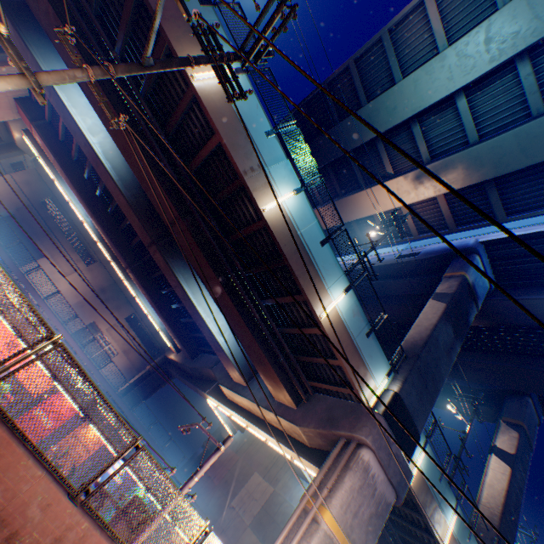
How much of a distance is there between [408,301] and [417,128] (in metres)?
14.7

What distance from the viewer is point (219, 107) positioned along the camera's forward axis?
989cm

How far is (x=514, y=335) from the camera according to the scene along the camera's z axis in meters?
22.6

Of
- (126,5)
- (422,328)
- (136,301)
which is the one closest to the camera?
(126,5)

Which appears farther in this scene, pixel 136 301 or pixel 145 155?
pixel 136 301

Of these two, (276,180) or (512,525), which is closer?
(276,180)

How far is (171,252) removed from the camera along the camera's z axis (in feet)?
55.9

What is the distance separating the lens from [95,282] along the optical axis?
138 feet

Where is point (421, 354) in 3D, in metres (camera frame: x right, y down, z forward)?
(7.93, 4.41, 14.46)

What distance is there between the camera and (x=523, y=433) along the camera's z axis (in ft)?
70.7

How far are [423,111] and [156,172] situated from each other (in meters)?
17.5

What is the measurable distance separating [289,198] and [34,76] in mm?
8262

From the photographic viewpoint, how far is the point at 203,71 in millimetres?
9688

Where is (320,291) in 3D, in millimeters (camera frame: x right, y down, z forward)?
(2104, 860, 11711)

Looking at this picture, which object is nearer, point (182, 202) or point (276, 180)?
point (276, 180)

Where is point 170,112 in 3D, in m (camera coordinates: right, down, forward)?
(-4.22, -6.62, 11.30)

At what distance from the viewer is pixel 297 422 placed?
13.5 metres

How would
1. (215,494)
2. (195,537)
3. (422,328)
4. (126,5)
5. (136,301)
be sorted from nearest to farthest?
(195,537), (126,5), (422,328), (215,494), (136,301)

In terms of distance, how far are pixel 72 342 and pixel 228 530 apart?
64.7 feet

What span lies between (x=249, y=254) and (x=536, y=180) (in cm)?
1759

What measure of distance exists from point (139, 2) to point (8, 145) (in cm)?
3146

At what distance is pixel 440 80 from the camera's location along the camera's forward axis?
1542 centimetres

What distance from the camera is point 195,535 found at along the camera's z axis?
5.61m
